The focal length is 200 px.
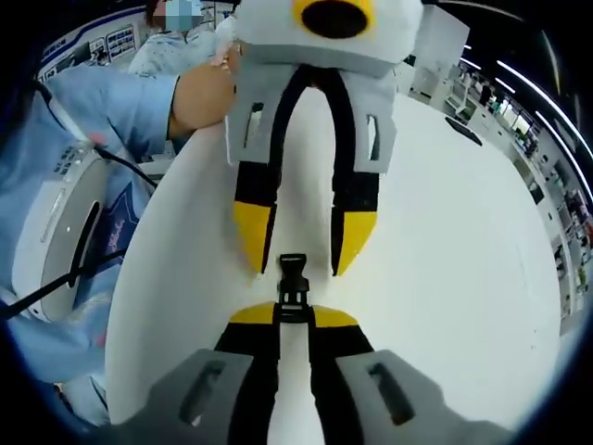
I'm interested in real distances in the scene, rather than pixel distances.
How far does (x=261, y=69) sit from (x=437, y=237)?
0.705 ft

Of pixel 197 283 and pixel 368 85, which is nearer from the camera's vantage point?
pixel 368 85

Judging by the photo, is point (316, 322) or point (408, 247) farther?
point (408, 247)

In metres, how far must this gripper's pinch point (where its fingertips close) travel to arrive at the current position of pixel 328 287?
0.017

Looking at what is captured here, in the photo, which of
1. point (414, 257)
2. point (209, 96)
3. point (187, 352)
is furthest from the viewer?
point (209, 96)

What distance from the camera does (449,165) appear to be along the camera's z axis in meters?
0.251

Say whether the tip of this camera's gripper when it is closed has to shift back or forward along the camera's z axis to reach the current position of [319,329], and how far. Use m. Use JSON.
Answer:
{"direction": "back", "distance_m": 0.047}

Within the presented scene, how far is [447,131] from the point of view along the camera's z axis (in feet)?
1.135

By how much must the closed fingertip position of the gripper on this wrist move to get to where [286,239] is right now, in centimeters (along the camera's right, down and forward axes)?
(-1.8, -4.1, 2.7)

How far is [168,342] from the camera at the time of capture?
0.100 meters

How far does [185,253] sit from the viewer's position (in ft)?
0.459

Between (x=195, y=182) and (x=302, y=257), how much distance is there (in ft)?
0.436

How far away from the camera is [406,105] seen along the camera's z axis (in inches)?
14.88

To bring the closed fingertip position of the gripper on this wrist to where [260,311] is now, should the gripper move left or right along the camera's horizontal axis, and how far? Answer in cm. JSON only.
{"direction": "left", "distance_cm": 2.9}

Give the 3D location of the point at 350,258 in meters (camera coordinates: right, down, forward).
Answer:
(0.032, 0.022, 0.111)

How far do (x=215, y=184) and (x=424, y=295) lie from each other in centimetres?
22.3

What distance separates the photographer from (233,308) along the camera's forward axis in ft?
0.403

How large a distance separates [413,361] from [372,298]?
0.070 meters

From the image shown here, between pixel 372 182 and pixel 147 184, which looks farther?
pixel 147 184

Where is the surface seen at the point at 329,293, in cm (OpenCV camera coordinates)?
(2.5, 5.3, 13.5)

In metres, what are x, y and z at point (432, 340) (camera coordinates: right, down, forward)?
(0.117, 0.102, 0.113)

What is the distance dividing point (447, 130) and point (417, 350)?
51.1 centimetres

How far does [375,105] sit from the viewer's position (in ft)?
0.272

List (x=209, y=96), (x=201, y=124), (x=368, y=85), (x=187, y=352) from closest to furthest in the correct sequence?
(x=368, y=85) < (x=187, y=352) < (x=209, y=96) < (x=201, y=124)

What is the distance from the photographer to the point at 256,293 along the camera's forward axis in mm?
130

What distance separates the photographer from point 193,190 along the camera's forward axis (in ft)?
0.571

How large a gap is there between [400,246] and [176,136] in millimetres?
321
